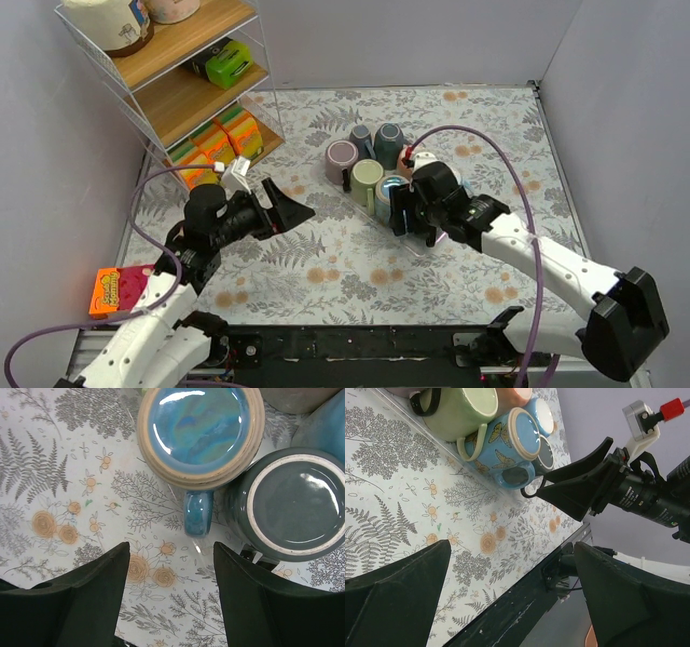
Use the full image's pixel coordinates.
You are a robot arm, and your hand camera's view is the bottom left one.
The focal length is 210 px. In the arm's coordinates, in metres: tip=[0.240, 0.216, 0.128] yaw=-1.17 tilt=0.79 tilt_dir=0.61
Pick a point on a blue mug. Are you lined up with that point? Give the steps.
Blue mug: at (200, 431)
Spot straight below the gripper: (191, 526)
Offset right in the image ≈ 0.021 m
Offset up in the image ≈ 0.076 m
Image right, in the arm's axes = (cos(yaw), sin(yaw)) = (cos(-1.17), sin(-1.17)) = (0.390, -0.921)
Image up, in the arm's axes = (-sin(yaw), cos(yaw)) = (0.921, 0.390)
Move = offset right × image right + offset up × image up = 0.021 × (0.390, -0.921) + 0.076 × (0.921, 0.390) = (0.078, 0.010) m
Goal = tip + move = (0.240, 0.216) + (0.078, 0.010) = (0.318, 0.226) m
Distance to move = √(0.078² + 0.010²) = 0.079 m
Lined up (within 0.02 m)? 0.079 ≥ 0.02, so no
